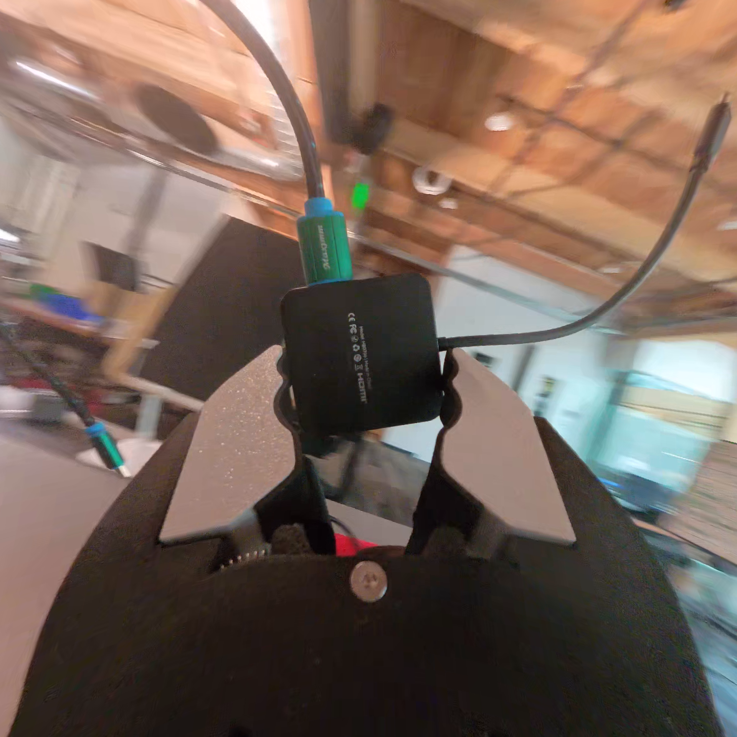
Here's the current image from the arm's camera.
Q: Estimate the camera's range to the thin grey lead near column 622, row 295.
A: 0.5 ft
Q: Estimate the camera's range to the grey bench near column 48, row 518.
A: 1.4 ft
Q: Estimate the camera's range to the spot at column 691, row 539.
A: 3.0 ft
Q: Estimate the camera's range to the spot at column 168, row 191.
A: 15.4 ft
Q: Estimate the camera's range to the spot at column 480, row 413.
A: 0.3 ft
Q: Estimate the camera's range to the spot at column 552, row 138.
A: 8.7 ft
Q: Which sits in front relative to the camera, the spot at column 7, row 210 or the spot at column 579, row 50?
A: the spot at column 579, row 50
